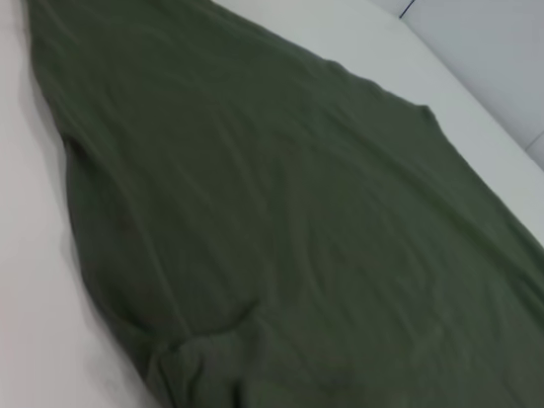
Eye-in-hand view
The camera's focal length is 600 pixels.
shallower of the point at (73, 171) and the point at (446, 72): The point at (73, 171).
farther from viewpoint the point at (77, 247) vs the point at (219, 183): The point at (219, 183).
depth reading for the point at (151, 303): 232 mm.
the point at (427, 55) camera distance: 1099 mm.
